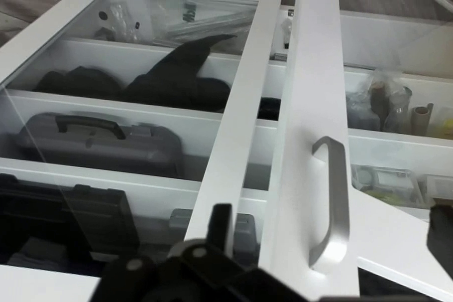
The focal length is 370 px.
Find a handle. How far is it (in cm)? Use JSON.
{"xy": [107, 125], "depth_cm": 74.9}
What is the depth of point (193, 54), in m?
0.982
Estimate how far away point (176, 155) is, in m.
0.800
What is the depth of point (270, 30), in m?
0.956
